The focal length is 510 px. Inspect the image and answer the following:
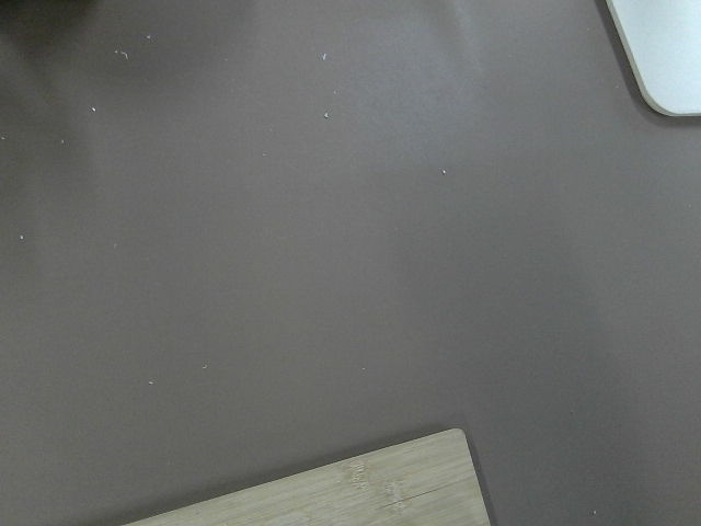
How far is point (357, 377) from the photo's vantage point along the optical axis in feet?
1.252

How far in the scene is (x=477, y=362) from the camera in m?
0.409

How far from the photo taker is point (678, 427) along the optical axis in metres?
0.435

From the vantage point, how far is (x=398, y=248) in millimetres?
421

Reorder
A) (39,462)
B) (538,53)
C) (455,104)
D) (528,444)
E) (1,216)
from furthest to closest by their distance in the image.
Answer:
(538,53), (455,104), (528,444), (1,216), (39,462)

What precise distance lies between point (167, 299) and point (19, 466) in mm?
134

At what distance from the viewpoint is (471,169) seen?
461 mm

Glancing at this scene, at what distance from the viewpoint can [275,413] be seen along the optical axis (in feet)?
1.180

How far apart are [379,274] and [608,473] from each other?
9.59 inches

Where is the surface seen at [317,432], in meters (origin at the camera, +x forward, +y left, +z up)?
(0.363, 0.024, -0.118)

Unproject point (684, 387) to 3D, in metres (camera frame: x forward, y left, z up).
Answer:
(0.449, -0.295, -0.107)

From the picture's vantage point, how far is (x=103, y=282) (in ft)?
1.173

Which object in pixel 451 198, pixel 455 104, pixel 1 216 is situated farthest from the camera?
pixel 455 104

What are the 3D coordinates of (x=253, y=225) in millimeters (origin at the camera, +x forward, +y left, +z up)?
(396, 76, 32)

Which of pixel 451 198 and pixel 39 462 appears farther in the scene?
pixel 451 198

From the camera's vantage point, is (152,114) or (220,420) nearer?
(220,420)

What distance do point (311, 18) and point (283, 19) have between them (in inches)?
1.05

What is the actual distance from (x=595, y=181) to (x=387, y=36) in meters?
0.243

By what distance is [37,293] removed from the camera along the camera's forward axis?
34.5 centimetres

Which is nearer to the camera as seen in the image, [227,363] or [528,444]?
[227,363]

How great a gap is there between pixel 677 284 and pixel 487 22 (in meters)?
0.317

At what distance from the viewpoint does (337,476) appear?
343 mm

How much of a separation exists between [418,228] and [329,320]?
0.112 meters
